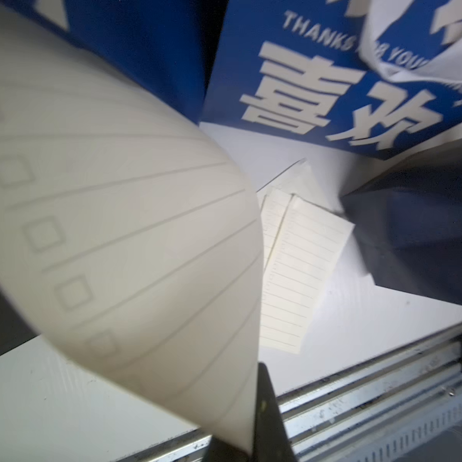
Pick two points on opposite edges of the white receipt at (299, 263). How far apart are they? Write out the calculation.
Physical size ~ 14.0 cm
Opposite edges: (264, 345), (323, 209)
Size in the image = sqrt((323 - 264)**2 + (345 - 209)**2) = 148 px
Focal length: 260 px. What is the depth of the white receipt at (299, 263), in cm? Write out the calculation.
Depth = focal length * physical size / size in the image = 260 * 14.0 / 148 = 24.6 cm
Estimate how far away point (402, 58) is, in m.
0.14
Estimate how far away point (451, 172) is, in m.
0.18
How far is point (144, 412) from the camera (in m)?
0.22
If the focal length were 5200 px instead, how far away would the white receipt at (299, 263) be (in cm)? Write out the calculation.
Depth = focal length * physical size / size in the image = 5200 * 14.0 / 148 = 491.9 cm
